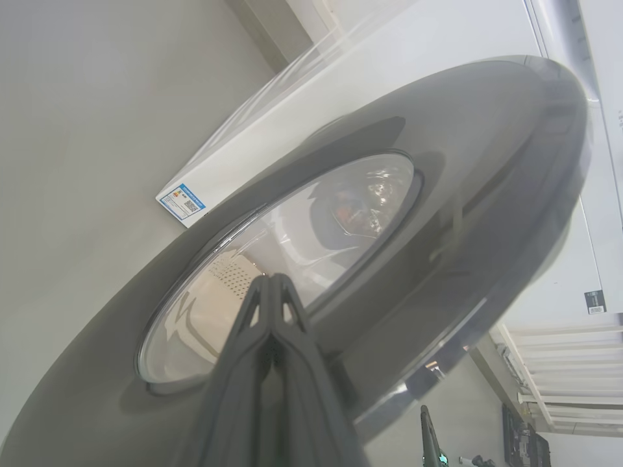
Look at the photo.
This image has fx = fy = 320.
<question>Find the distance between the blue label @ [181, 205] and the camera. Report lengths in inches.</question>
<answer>Approximately 27 in.</answer>
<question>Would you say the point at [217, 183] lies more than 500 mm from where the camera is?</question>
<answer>yes</answer>
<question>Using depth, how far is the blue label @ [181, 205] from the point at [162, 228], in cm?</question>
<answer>About 7 cm, straight-line.</answer>
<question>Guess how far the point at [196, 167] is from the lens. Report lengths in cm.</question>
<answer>It's 59 cm away.</answer>
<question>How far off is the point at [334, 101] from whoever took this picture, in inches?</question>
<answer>Approximately 17 in.</answer>
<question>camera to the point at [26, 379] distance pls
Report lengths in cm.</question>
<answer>Maybe 44 cm.</answer>
